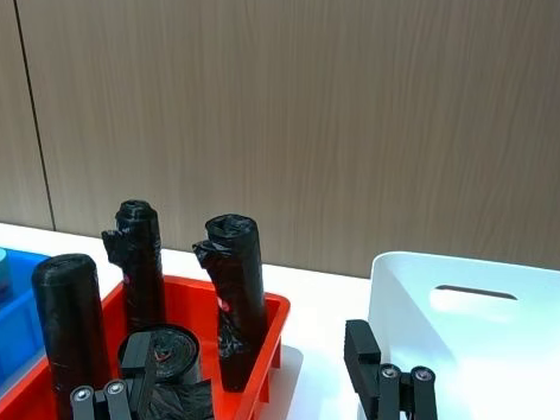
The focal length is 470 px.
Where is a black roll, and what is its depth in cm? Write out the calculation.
Location: (65, 282)
Edges: (46, 354), (106, 345)
Span in pixels = √((106 - 46)² + (354 - 345)²) = 61 px
Real span ≈ 4.3 cm
Depth = focal length × real span / span in pixels = 470 × 4.3 / 61 = 33.1 cm
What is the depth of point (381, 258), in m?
0.445
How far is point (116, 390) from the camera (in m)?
0.136
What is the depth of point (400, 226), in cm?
59.0
